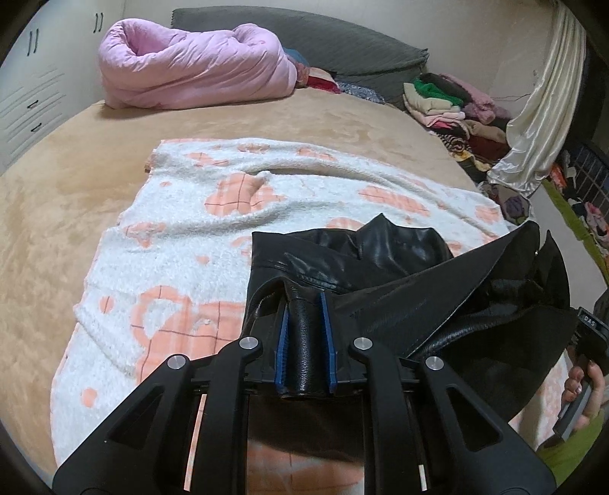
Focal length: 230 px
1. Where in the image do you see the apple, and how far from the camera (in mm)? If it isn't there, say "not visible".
not visible
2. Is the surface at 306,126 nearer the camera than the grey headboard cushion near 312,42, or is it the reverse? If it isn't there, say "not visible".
That's the surface at 306,126.
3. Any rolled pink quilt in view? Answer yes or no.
Yes
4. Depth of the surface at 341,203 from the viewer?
418mm, roughly.
